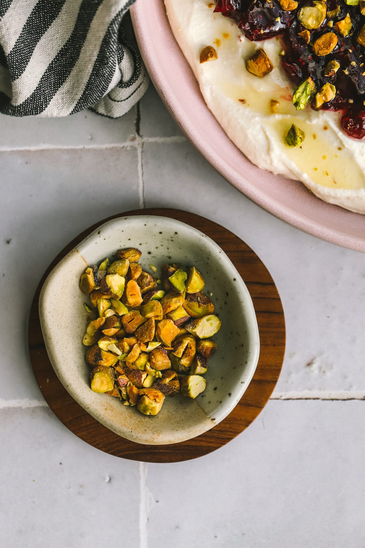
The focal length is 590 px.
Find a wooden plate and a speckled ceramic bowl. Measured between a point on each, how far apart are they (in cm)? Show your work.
Wooden plate: pixel (247, 401), depth ≈ 24.5 cm
Speckled ceramic bowl: pixel (156, 253), depth ≈ 24.3 cm
Offset across the image ≈ 7.2 cm
Depth offset = 24.5 − 24.3 = 0.2 cm
Total distance = √(offset across the image² + depth offset²) = √(7.2² + 0.2²) = 7.2 cm
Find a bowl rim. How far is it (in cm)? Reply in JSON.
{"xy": [246, 313], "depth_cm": 22.6}
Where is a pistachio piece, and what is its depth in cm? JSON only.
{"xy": [204, 327], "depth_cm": 23.7}
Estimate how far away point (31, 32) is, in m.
0.212
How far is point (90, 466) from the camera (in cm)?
25.8
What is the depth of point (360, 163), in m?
0.219
